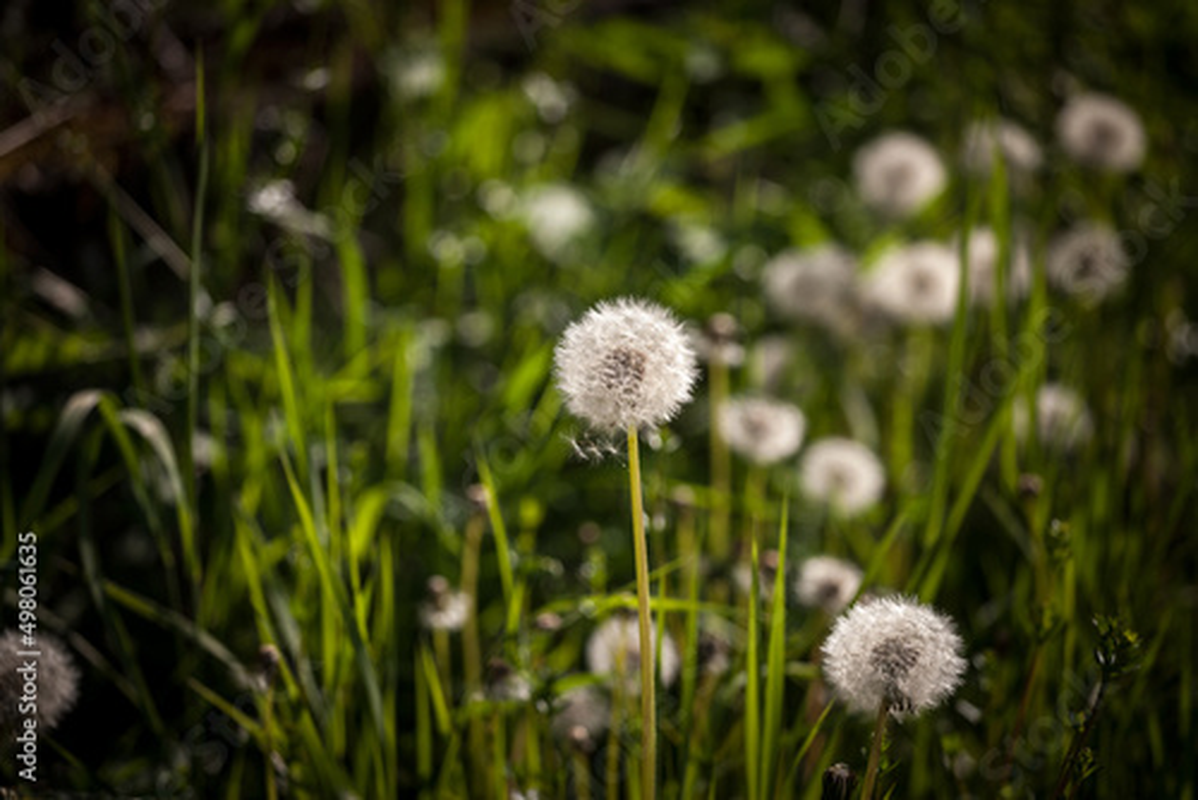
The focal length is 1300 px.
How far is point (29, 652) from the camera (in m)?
0.475
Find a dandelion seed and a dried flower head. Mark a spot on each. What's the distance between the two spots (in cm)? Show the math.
Dandelion seed: pixel (894, 657), depth ≈ 41.0 cm
Dried flower head: pixel (626, 365), depth ≈ 42.8 cm
Difference across the image ≈ 12.5 cm
Depth difference = 42.8 - 41.0 = 1.8 cm
Total distance = √(difference across the image² + depth difference²) = √(12.5² + 1.8²) = 12.6 cm
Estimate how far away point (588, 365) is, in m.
0.429
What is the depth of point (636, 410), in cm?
41.9
